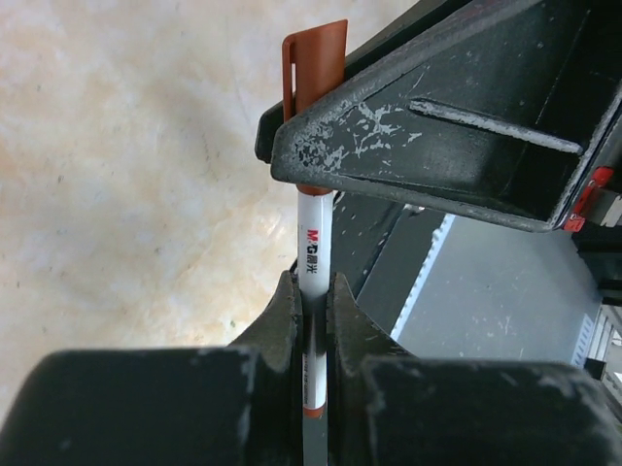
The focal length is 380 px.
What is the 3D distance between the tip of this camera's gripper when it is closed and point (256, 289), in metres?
0.131

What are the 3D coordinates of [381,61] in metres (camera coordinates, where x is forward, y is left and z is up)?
(0.088, -0.015, 0.040)

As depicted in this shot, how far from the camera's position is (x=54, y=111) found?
20.3cm

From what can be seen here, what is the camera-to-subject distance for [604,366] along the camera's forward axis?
0.595 meters

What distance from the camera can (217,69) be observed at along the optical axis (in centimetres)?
25.4

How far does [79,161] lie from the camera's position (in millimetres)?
210

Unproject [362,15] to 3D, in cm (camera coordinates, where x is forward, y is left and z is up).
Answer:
(32.6, -4.0, 19.0)

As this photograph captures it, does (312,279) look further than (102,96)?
No

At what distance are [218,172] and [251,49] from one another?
0.093 meters

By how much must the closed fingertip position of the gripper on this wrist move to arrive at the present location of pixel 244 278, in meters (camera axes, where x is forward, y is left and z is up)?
(0.117, 0.051, -0.012)

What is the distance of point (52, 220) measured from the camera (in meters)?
0.203

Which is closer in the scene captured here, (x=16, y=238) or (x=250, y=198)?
(x=16, y=238)

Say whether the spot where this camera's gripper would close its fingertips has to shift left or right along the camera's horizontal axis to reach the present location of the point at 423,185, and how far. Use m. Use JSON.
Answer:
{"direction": "right", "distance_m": 0.028}

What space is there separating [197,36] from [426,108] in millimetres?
210

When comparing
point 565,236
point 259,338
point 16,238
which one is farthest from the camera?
point 565,236

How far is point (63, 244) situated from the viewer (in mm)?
205

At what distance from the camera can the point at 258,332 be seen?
3.47 inches

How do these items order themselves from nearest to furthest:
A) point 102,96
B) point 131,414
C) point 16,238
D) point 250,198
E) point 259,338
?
point 131,414
point 259,338
point 16,238
point 102,96
point 250,198

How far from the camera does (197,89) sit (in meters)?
0.247

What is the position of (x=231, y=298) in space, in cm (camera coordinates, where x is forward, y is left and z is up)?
(26.1, 5.8, -4.5)

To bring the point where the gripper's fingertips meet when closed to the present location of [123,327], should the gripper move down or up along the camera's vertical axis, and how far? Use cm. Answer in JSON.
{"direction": "down", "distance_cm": 3.6}

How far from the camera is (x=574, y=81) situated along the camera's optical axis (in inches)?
3.92

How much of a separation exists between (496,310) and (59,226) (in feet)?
1.401

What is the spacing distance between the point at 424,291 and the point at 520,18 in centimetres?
29.9

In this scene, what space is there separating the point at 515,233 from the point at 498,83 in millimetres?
415

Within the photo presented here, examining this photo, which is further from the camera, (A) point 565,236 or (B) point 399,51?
(A) point 565,236

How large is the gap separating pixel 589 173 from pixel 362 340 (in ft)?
0.262
